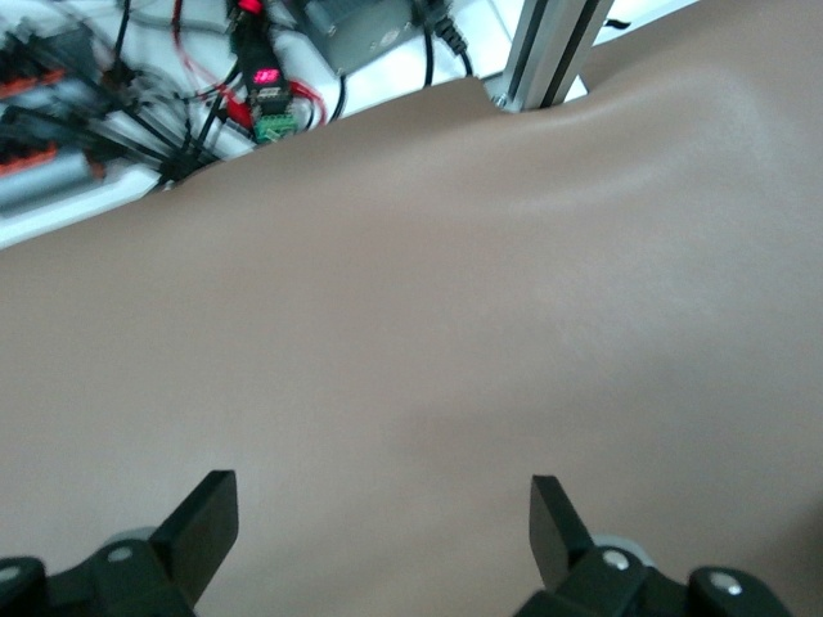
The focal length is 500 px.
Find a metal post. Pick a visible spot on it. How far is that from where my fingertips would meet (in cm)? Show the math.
Where the fingertips would meet: pixel (384, 502), depth ~ 16.4 cm
Metal post: pixel (545, 53), depth ~ 33.0 cm
Forward = object depth - fingertip depth = 33.0 - 16.4 = 16.6 cm
Right of the fingertips ~ 9.7 cm
Down from the fingertips ~ -23.6 cm
Total distance = sqrt(forward**2 + right**2 + down**2) = sqrt(16.6**2 + 9.7**2 + (-23.6)**2) = 30.4 cm
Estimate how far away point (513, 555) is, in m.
0.34
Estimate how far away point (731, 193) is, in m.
0.39
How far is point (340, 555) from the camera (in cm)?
33.6
